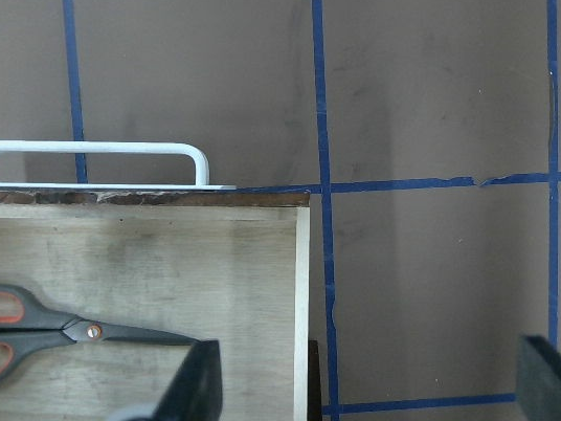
Distance, please: fingertips to the scissors. Measure in millimetres.
Close to 321 millimeters.
